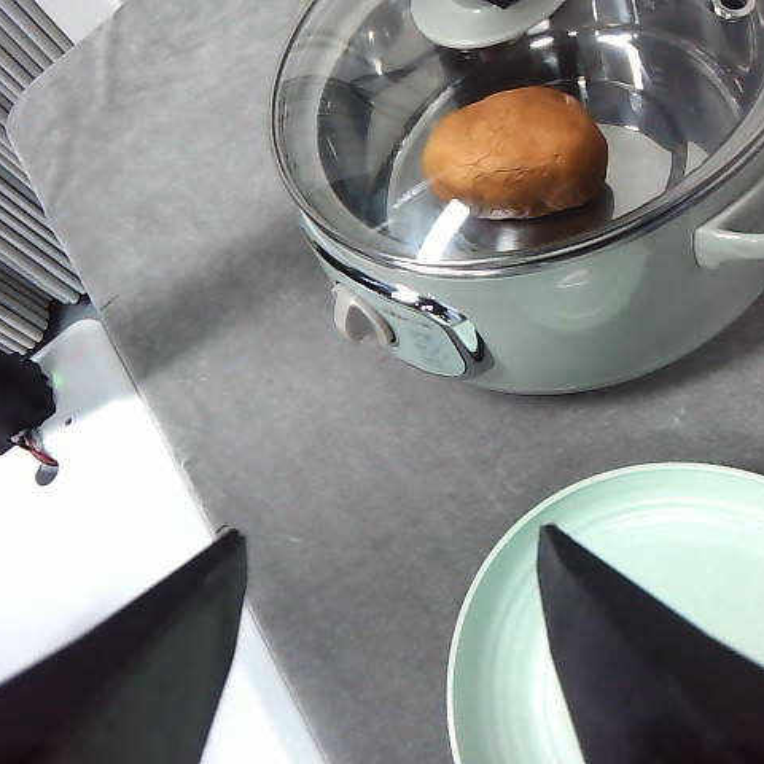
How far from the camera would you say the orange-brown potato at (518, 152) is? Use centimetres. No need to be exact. Its depth is about 34 cm.
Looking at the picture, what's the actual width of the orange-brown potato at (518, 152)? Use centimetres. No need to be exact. My estimate is 6 cm.
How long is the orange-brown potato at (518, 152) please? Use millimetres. About 92 mm.
